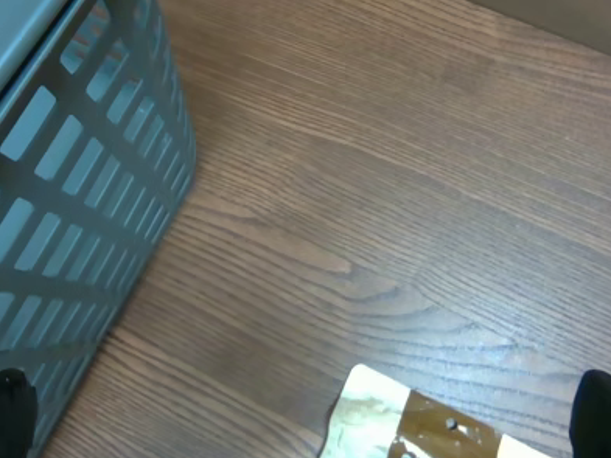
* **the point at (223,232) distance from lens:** 39.8cm
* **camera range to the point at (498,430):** 36.1cm
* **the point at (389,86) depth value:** 42.5cm
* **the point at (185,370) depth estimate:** 37.4cm
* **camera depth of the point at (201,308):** 38.4cm
